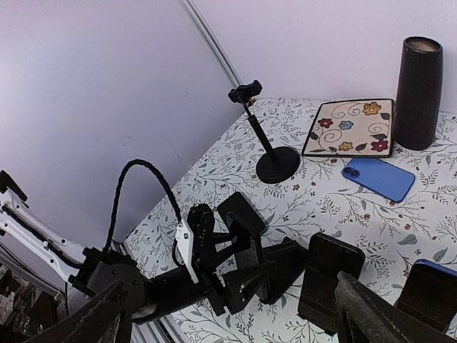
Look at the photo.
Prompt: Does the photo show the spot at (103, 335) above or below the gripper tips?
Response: In the photo, the spot at (103, 335) is below the gripper tips.

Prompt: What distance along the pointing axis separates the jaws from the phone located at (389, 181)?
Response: I'd say 0.278 m.

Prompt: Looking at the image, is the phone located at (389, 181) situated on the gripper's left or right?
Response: Pretty sure it's right.

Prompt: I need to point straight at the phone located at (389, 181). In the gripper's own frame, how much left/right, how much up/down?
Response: You'd move 0.300 m to the right and 0.097 m down.

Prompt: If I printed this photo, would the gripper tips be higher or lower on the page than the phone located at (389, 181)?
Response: In the photo, the gripper tips appear lower than the phone located at (389, 181).

